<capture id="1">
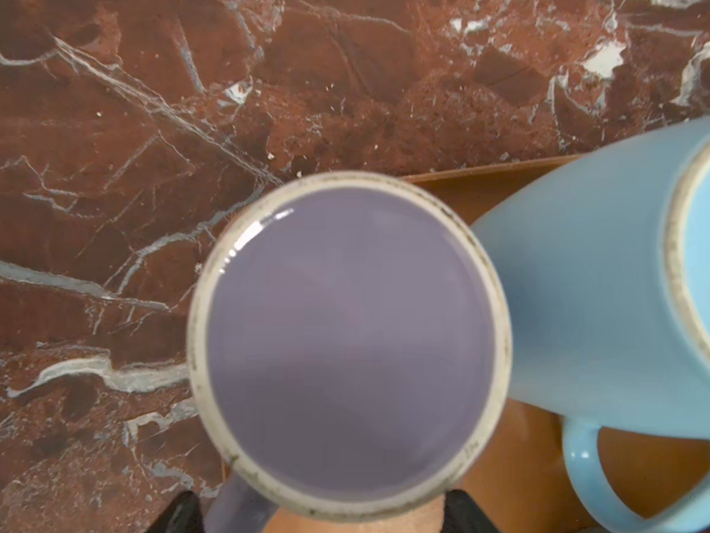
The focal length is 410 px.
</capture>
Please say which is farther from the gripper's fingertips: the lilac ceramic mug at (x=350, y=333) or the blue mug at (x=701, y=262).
blue mug
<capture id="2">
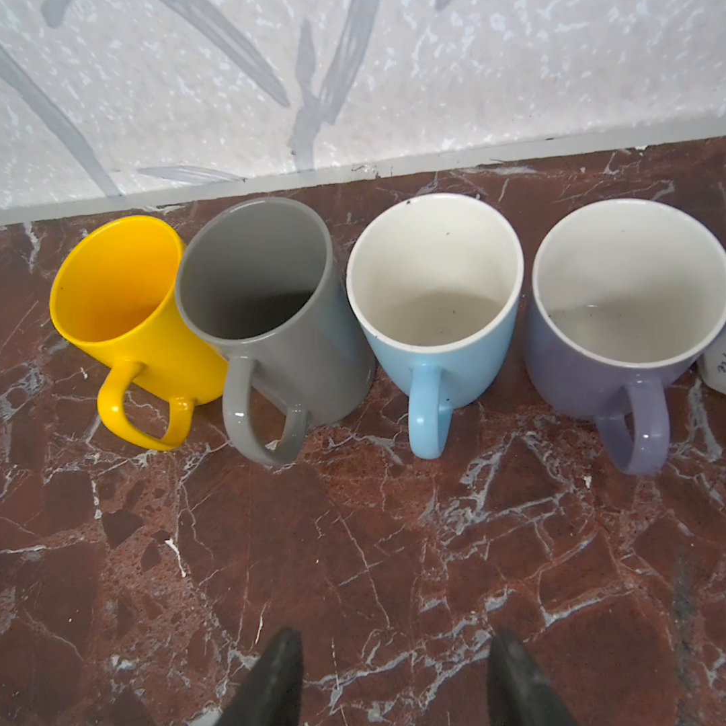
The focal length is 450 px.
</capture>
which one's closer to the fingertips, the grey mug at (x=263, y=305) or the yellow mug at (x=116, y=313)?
grey mug
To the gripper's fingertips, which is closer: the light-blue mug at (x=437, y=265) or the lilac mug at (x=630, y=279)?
light-blue mug
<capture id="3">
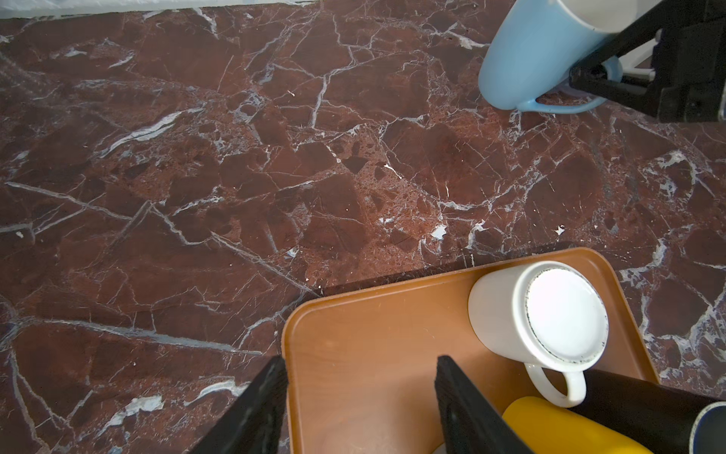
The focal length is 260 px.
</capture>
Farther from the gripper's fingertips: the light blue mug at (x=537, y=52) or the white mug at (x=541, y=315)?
light blue mug
